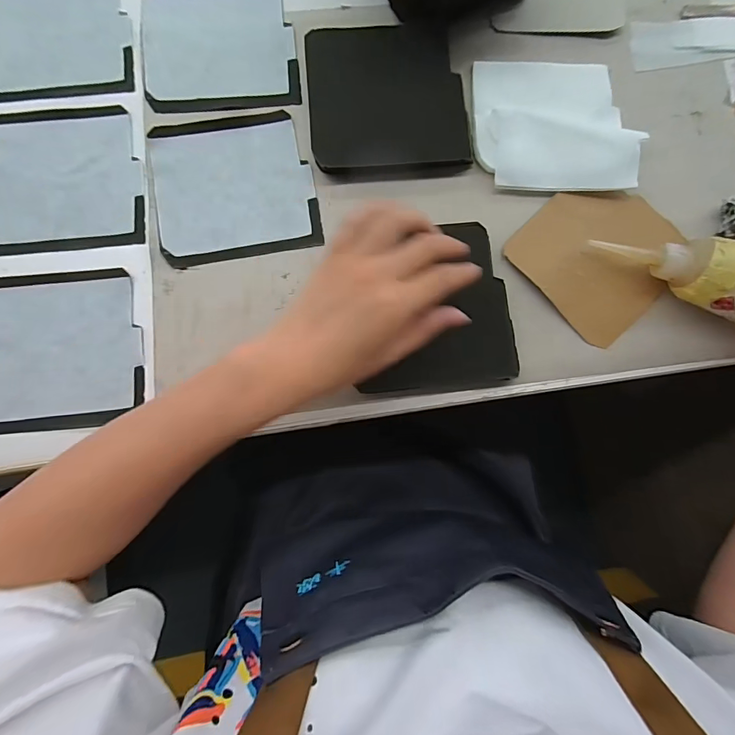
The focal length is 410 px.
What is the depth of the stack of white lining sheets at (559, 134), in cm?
36.1
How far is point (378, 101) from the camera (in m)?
0.358
